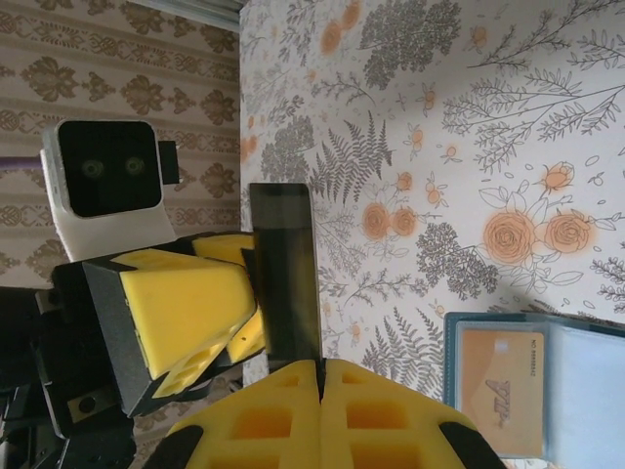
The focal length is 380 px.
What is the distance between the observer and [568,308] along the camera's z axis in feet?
0.843

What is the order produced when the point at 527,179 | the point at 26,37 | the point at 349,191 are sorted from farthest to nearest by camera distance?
the point at 26,37 > the point at 349,191 > the point at 527,179

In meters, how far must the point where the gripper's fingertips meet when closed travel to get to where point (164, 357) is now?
0.052

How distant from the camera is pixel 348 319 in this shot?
1.490ft

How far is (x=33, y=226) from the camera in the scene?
1.895ft

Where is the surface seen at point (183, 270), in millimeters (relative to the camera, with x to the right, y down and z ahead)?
(-41, 11, 117)

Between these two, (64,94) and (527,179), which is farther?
(64,94)

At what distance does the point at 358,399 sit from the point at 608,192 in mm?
249

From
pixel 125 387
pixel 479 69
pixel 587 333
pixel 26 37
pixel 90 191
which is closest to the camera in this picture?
pixel 125 387

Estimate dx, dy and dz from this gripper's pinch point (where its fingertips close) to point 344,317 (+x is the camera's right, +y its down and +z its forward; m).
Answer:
(0.034, 0.064, 0.366)

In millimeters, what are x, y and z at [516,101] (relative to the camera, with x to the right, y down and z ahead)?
(151, -100, 283)

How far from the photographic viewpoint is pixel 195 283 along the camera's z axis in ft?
0.382

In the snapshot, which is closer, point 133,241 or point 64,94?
point 133,241

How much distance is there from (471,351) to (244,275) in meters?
0.215

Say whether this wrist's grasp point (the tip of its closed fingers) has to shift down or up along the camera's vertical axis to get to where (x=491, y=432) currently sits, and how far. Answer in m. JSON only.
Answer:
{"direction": "down", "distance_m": 0.106}

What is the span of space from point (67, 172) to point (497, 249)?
0.287m

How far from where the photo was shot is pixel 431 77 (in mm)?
346

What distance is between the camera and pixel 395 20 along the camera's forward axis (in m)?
0.379

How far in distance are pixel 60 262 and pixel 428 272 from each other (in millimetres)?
566

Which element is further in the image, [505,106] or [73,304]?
[505,106]

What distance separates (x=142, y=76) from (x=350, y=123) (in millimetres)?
430

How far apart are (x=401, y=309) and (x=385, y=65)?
0.821 ft

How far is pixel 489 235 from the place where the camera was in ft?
0.997

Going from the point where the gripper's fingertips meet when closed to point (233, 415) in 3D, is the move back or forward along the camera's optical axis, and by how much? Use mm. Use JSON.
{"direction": "back", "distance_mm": 26}

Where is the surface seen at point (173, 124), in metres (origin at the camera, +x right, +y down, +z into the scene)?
(-0.259, -0.200, 0.693)

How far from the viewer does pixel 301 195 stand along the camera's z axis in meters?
0.092

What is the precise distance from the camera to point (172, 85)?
68.9cm
